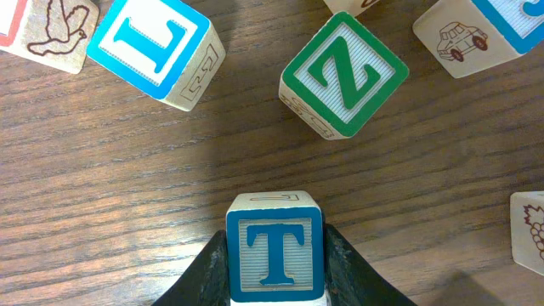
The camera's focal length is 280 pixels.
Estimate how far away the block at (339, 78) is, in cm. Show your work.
Actual size ≈ 2.9 cm
Edge pixels: (304, 47), (375, 111)
Size in the image = √((375 - 304)² + (111 - 47)²) = 96 px
Distance from the camera = focal length × actual size / size in the image = 280 × 2.9 / 96 = 8.5 cm
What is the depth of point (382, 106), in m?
0.115
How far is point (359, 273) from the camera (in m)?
0.063
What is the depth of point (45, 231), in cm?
11.6
